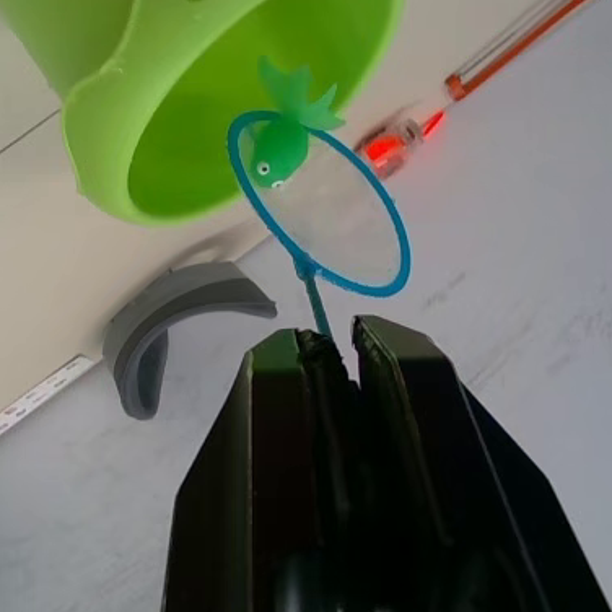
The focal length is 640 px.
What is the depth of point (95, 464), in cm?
61.7
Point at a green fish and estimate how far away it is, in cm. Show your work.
Location: (280, 144)
Endpoints: (292, 175), (304, 67)
Span in the image = sqrt((304 - 292)**2 + (175 - 67)**2) = 109 px
Actual span ~ 2.9 cm
Distance = focal length * actual span / span in the image = 640 * 2.9 / 109 = 17.0 cm
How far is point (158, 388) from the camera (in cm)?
58.3
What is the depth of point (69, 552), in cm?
62.4
